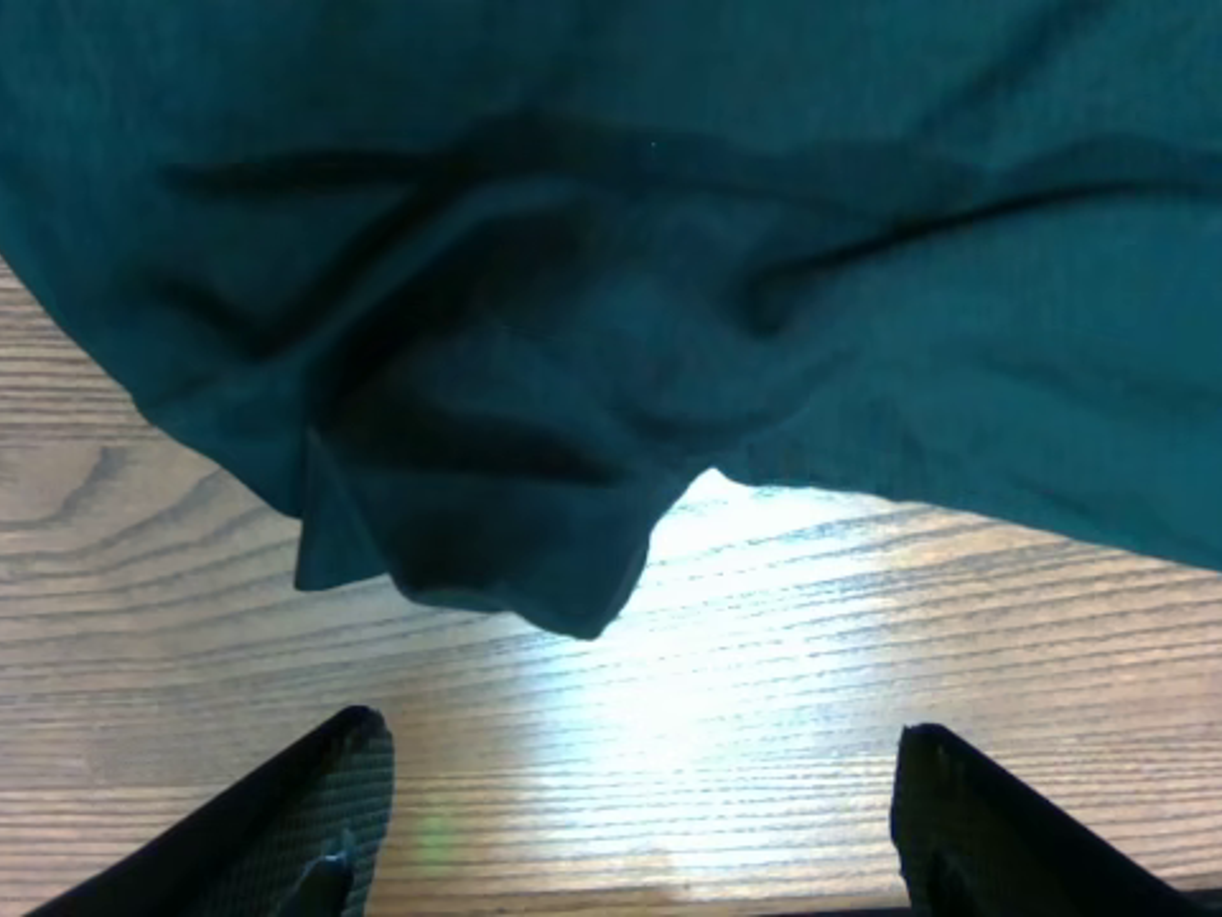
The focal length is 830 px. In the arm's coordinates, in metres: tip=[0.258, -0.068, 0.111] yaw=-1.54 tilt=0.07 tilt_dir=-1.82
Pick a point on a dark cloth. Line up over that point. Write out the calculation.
Dark cloth: at (502, 258)
Where the gripper would land: (612, 381)
Offset right in the picture ≈ -0.025 m
Offset up in the picture ≈ 0.029 m
Picture right, in the arm's axes = (cos(yaw), sin(yaw)) = (cos(-1.54), sin(-1.54)) = (0.031, -1.000)
Picture up, in the arm's axes = (-sin(yaw), cos(yaw)) = (1.000, 0.031)
Move = offset right * picture right + offset up * picture up = -0.025 * (0.031, -1.000) + 0.029 * (1.000, 0.031) = (0.028, 0.026) m
New position = tip + move = (0.258, -0.068) + (0.028, 0.026) = (0.286, -0.042) m
Distance to move = sqrt(0.028^2 + 0.026^2) = 0.038 m
Lined up to begin with (within 0.02 m)? 0.038 >= 0.02, so no
